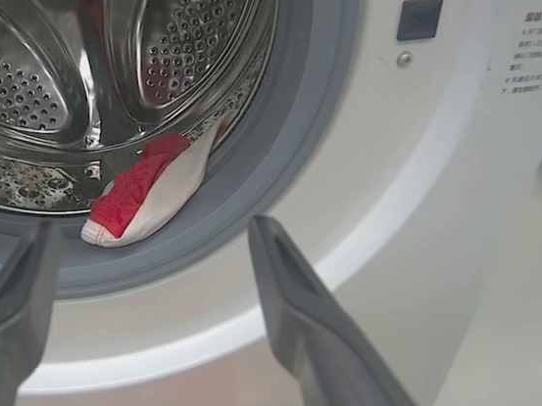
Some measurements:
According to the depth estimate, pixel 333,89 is 287 mm from the camera.
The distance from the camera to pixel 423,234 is 358 mm.
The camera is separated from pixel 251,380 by 417 mm.
